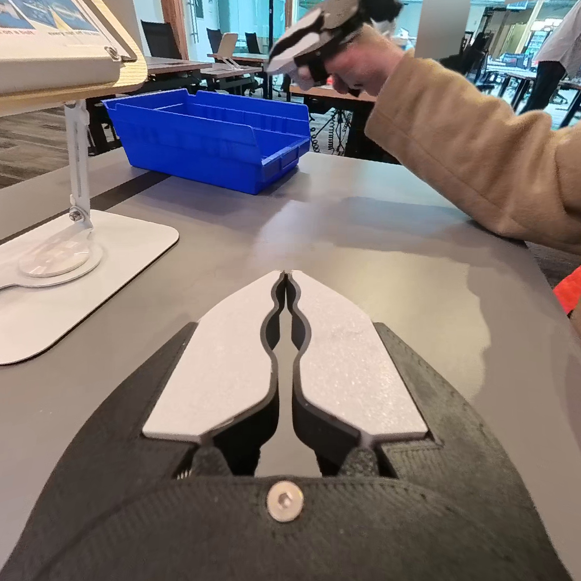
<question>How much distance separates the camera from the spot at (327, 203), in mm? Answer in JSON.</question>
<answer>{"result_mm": 475}</answer>
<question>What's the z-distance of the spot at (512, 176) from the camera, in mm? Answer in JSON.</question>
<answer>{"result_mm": 384}</answer>
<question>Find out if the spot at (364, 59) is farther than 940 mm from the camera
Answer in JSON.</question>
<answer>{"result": false}</answer>
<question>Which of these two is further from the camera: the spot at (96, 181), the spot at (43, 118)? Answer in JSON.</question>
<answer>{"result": "spot at (43, 118)"}</answer>
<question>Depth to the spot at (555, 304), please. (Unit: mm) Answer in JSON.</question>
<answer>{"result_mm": 313}</answer>
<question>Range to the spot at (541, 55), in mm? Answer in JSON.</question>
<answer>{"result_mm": 2844}</answer>
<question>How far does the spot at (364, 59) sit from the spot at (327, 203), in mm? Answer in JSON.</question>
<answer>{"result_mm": 190}</answer>
